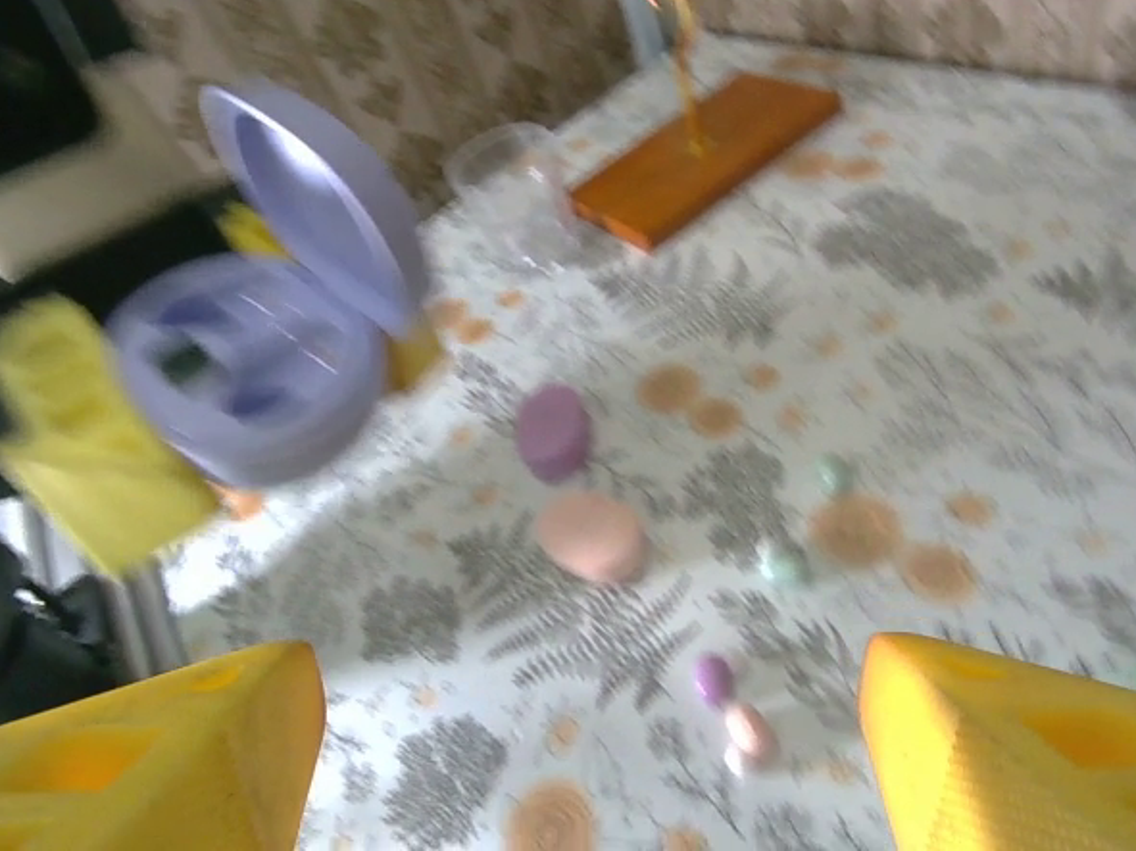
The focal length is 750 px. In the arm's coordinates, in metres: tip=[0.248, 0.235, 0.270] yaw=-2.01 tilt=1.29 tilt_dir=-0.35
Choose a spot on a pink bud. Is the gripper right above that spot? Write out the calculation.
Pink bud: at (746, 736)
Spot straight below the gripper: below the picture
Error right in the picture ~ -0.003 m
Error up in the picture ~ 0.085 m
Picture right, in the arm's axes = (cos(yaw), sin(yaw)) = (cos(-2.01), sin(-2.01)) = (-0.425, -0.905)
Picture up, in the arm's axes = (-sin(yaw), cos(yaw)) = (0.905, -0.425)
Move = error right * picture right + error up * picture up = -0.003 * (-0.425, -0.905) + 0.085 * (0.905, -0.425) = (0.078, -0.033) m
Target = tip + move = (0.248, 0.235) + (0.078, -0.033) = (0.326, 0.202) m
Distance to move = sqrt(0.078**2 + (-0.033)**2) = 0.085 m
Lined up (within 0.02 m)? 0.085 >= 0.02, so no
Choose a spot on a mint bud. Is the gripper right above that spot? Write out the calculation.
Mint bud: at (785, 563)
Spot straight below the gripper: below the picture
Error right in the picture ~ 0.029 m
Error up in the picture ~ 0.160 m
Picture right, in the arm's axes = (cos(yaw), sin(yaw)) = (cos(-2.01), sin(-2.01)) = (-0.425, -0.905)
Picture up, in the arm's axes = (-sin(yaw), cos(yaw)) = (0.905, -0.425)
Move = error right * picture right + error up * picture up = 0.029 * (-0.425, -0.905) + 0.160 * (0.905, -0.425) = (0.132, -0.094) m
Target = tip + move = (0.248, 0.235) + (0.132, -0.094) = (0.380, 0.141) m
Distance to move = sqrt(0.132**2 + (-0.094)**2) = 0.162 m
Lined up (within 0.02 m)? 0.162 >= 0.02, so no
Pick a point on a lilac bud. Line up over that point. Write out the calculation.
Lilac bud: at (712, 675)
Spot straight below the gripper: below the picture
Error right in the picture ~ -0.013 m
Error up in the picture ~ 0.112 m
Picture right, in the arm's axes = (cos(yaw), sin(yaw)) = (cos(-2.01), sin(-2.01)) = (-0.425, -0.905)
Picture up, in the arm's axes = (-sin(yaw), cos(yaw)) = (0.905, -0.425)
Move = error right * picture right + error up * picture up = -0.013 * (-0.425, -0.905) + 0.112 * (0.905, -0.425) = (0.107, -0.036) m
Target = tip + move = (0.248, 0.235) + (0.107, -0.036) = (0.355, 0.199) m
Distance to move = sqrt(0.107**2 + (-0.036)**2) = 0.113 m
Lined up to begin with (within 0.02 m)? 0.113 >= 0.02, so no
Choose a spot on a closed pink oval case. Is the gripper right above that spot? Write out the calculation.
Closed pink oval case: at (592, 534)
Spot straight below the gripper: below the picture
Error right in the picture ~ -0.061 m
Error up in the picture ~ 0.188 m
Picture right, in the arm's axes = (cos(yaw), sin(yaw)) = (cos(-2.01), sin(-2.01)) = (-0.425, -0.905)
Picture up, in the arm's axes = (-sin(yaw), cos(yaw)) = (0.905, -0.425)
Move = error right * picture right + error up * picture up = -0.061 * (-0.425, -0.905) + 0.188 * (0.905, -0.425) = (0.196, -0.025) m
Target = tip + move = (0.248, 0.235) + (0.196, -0.025) = (0.444, 0.210) m
Distance to move = sqrt(0.196**2 + (-0.025)**2) = 0.198 m
Lined up (within 0.02 m)? 0.198 >= 0.02, so no
